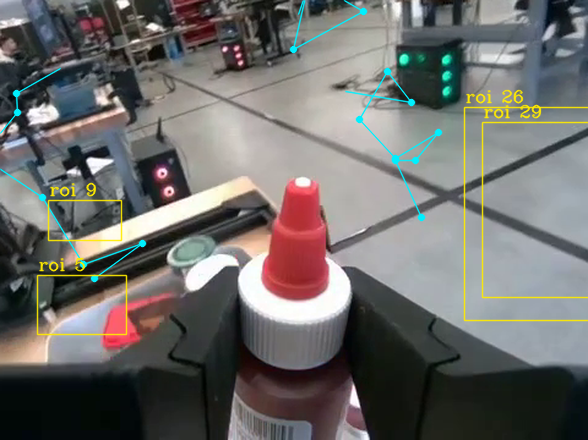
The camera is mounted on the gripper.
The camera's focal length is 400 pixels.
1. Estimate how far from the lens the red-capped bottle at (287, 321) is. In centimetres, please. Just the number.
8.3
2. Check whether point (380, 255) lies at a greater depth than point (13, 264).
yes
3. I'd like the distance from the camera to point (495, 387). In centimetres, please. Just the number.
4.9
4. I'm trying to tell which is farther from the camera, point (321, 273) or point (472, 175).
point (472, 175)
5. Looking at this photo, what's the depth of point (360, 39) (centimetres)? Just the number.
594.8
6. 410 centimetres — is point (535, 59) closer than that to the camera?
yes
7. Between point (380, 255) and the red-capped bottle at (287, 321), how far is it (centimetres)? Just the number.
179.2
